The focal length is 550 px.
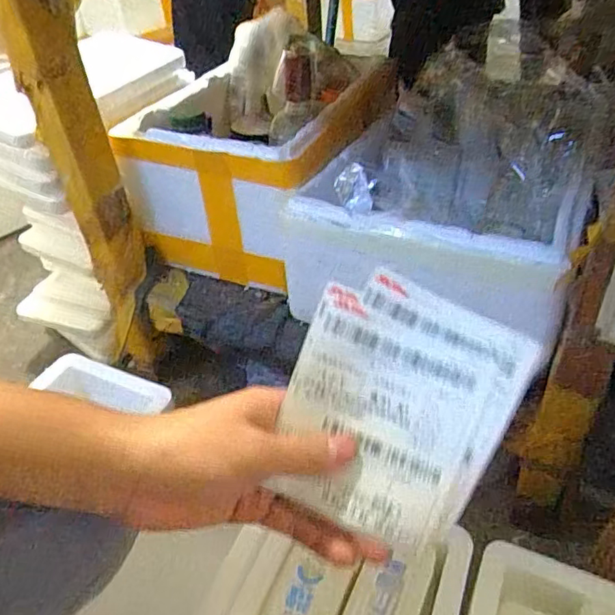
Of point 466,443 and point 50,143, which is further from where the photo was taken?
point 50,143

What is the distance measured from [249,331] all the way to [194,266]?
0.403ft

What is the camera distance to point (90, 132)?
1.850ft

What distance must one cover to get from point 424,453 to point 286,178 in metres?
0.326

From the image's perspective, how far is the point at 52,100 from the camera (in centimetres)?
51.6

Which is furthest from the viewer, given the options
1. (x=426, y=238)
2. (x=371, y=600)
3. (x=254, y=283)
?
(x=254, y=283)

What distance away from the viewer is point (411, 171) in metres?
0.534

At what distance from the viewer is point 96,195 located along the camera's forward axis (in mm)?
590

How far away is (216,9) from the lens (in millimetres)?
1117

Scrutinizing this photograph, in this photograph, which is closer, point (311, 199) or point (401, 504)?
point (401, 504)

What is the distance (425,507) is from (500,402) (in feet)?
0.223

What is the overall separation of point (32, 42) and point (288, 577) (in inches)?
19.67

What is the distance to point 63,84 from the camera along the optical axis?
52.1 cm

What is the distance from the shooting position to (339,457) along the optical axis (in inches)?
11.45

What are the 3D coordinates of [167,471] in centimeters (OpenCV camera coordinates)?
(-6.8, 7.9, 26.5)

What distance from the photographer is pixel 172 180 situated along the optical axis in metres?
0.593

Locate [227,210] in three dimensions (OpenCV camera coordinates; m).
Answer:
(-0.086, -0.104, 0.587)

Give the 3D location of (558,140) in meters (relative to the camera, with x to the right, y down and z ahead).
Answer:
(0.212, -0.141, 0.461)

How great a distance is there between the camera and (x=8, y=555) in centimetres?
29.0

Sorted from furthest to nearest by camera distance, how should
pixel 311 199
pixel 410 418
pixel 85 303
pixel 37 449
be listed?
pixel 85 303, pixel 311 199, pixel 410 418, pixel 37 449

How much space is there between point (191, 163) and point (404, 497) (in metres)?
0.412

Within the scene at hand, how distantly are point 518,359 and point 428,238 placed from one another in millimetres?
186

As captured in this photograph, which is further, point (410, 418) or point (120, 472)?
point (410, 418)
